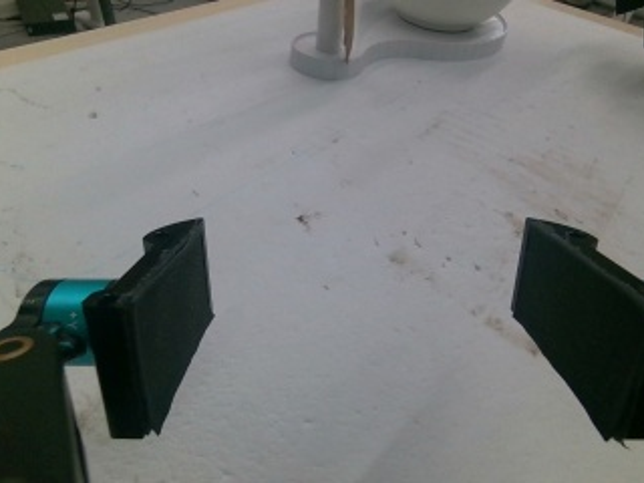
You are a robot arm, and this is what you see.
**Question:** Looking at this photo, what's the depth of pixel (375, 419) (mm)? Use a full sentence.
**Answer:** Pixel (375, 419) appears at a camera distance of 153 millimetres.

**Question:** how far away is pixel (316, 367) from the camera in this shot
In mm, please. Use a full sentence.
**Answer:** Looking through the camera, pixel (316, 367) is about 164 millimetres away.

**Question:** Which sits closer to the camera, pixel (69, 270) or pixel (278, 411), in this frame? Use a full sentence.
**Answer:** Of pixel (69, 270) and pixel (278, 411), the shallower in depth is pixel (278, 411).

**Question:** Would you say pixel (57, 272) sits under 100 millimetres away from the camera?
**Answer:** nope

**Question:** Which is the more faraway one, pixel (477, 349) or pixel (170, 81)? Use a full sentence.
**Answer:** Out of pixel (477, 349) and pixel (170, 81), the one further from the camera is pixel (170, 81).

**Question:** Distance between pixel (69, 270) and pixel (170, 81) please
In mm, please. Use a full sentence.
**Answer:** Pixel (69, 270) and pixel (170, 81) sit about 174 millimetres from each other.

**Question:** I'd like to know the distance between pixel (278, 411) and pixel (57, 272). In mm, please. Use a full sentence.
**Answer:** Pixel (278, 411) and pixel (57, 272) sit about 111 millimetres from each other.

